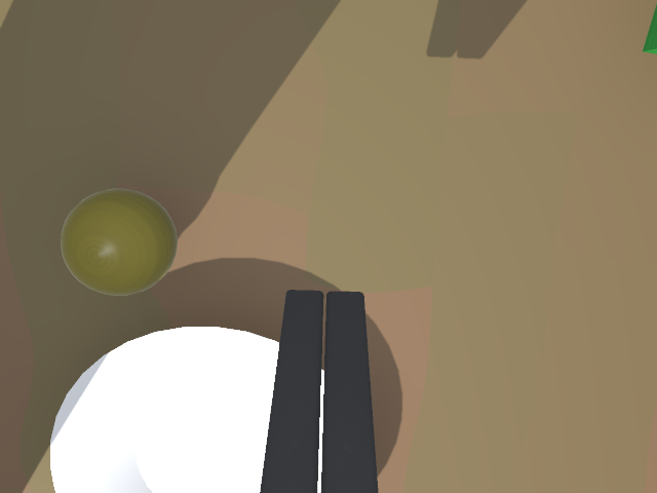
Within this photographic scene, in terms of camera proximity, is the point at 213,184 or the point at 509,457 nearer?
the point at 213,184

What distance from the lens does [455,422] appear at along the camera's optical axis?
221 mm

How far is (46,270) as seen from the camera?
0.672 feet

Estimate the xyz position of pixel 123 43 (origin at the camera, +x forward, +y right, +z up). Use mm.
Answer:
(182, -77, 76)

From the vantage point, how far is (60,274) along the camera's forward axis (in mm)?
205

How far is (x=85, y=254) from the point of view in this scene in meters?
0.161

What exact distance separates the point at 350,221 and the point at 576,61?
10.4cm

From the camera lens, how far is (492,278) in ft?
0.667

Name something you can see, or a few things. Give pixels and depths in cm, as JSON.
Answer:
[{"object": "ball", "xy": [118, 241], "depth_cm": 16.2}, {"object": "plate", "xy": [170, 416], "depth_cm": 21.7}]

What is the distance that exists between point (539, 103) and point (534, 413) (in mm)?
135

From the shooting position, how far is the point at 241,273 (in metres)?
0.204

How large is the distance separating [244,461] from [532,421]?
0.436 ft

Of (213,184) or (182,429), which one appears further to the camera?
(182,429)

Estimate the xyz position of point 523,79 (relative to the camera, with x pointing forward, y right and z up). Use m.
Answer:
(0.183, 0.074, 0.063)

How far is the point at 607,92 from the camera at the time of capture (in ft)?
0.603

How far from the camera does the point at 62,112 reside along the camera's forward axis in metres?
0.188

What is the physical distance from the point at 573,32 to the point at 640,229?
83 mm
